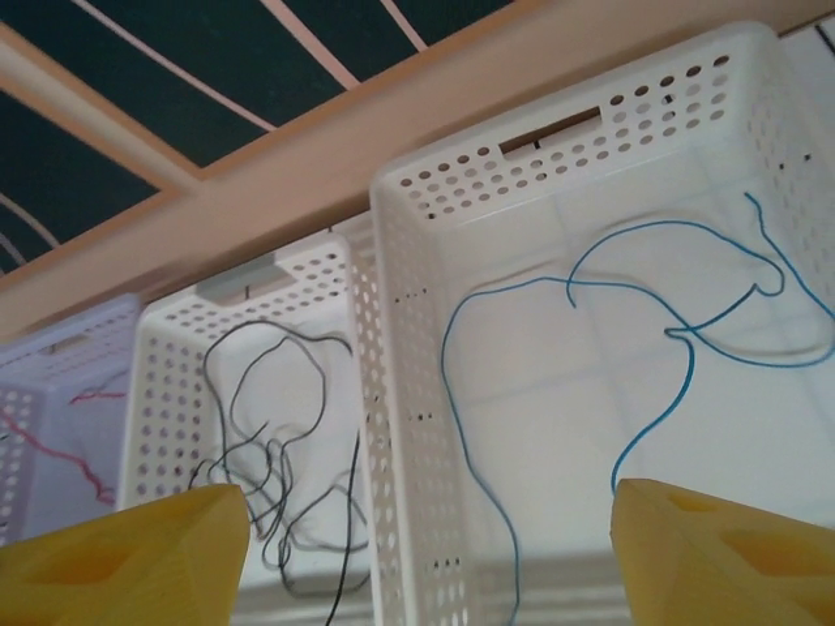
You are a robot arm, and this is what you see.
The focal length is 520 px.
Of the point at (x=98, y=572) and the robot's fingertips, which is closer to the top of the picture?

the robot's fingertips

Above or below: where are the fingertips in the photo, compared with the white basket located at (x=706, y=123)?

below

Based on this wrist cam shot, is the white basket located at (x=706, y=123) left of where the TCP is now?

no

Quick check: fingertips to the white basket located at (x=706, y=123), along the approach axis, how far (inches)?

around 12 inches

